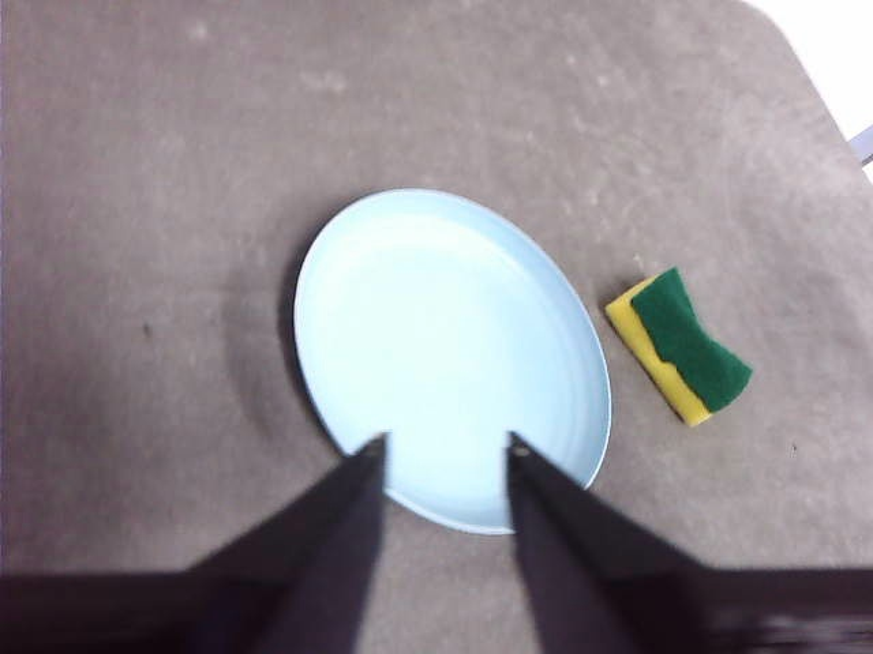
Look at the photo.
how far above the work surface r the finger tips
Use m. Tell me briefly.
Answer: The tool tip's height over the work surface is 0.169 m.
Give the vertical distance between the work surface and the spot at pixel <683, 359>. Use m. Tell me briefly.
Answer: The spot at pixel <683, 359> is 0.027 m above the work surface.
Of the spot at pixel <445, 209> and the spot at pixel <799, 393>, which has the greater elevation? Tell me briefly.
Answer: The one that's higher is the spot at pixel <445, 209>.
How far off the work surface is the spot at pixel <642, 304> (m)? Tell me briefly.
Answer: Measured up from the work surface, the spot at pixel <642, 304> is at 0.025 m.
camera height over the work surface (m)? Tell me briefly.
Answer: The camera is 0.280 m above the work surface.
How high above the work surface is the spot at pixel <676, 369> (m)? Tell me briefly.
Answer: Relative to the work surface, the height of the spot at pixel <676, 369> is 0.018 m.
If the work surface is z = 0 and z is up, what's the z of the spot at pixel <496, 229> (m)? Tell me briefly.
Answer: Measured up from the work surface, the spot at pixel <496, 229> is at 0.019 m.
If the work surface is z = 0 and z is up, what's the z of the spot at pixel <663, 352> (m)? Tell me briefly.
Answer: Measured up from the work surface, the spot at pixel <663, 352> is at 0.018 m.
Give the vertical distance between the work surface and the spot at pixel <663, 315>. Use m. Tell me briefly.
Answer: Relative to the work surface, the height of the spot at pixel <663, 315> is 0.032 m.
